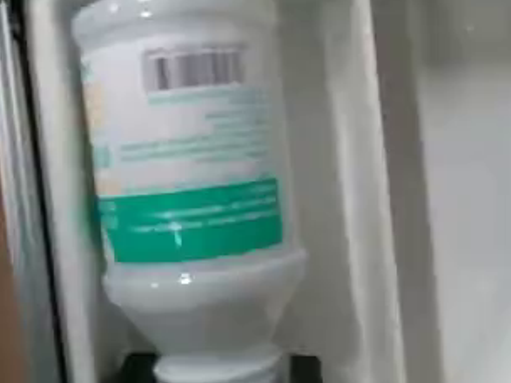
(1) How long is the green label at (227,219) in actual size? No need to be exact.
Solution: Looks like 4 centimetres.
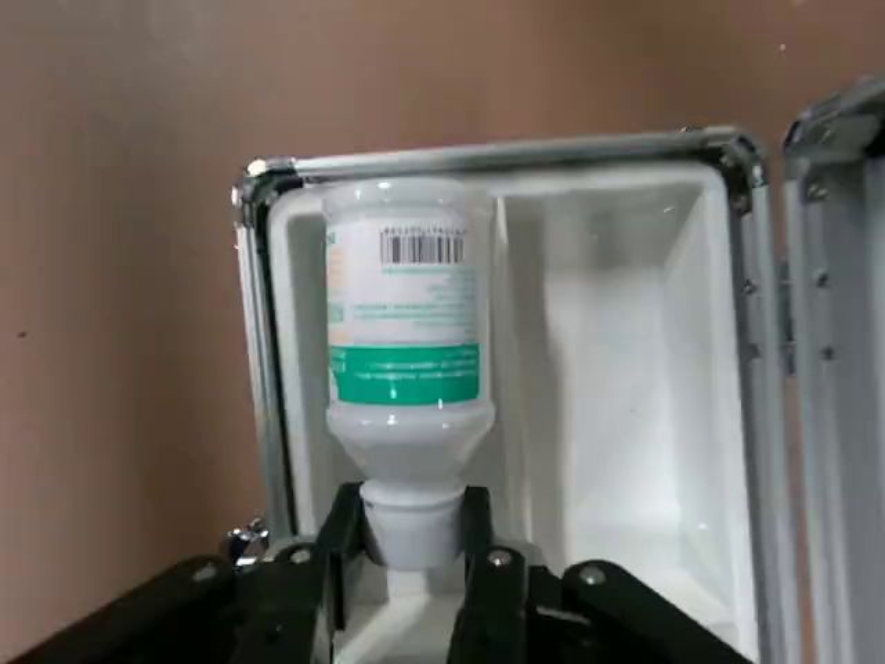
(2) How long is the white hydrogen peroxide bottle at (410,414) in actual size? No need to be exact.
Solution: Looks like 10 centimetres.
